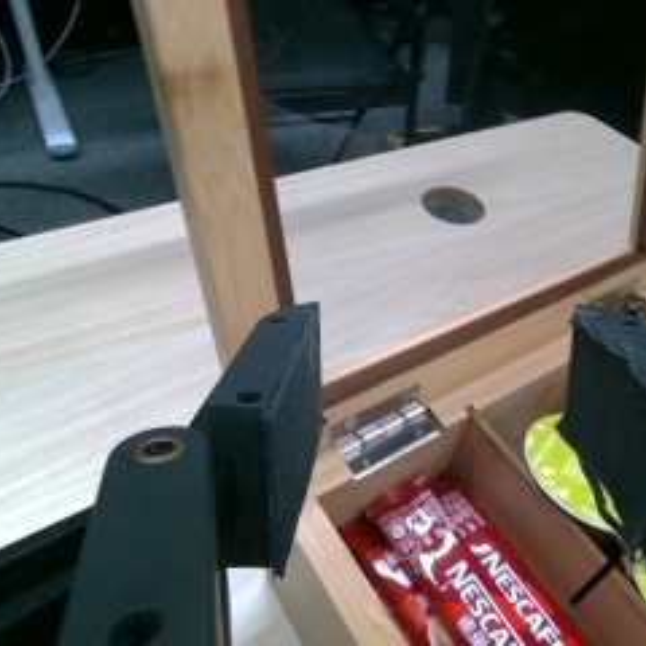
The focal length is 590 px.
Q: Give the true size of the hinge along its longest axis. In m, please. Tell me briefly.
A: Physically, the hinge is about 0.04m in length.
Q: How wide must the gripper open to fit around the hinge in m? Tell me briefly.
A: The physical width of the hinge comes out to 0.02m.
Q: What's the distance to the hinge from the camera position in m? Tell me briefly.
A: The hinge lies at roughly 0.21m from the camera.
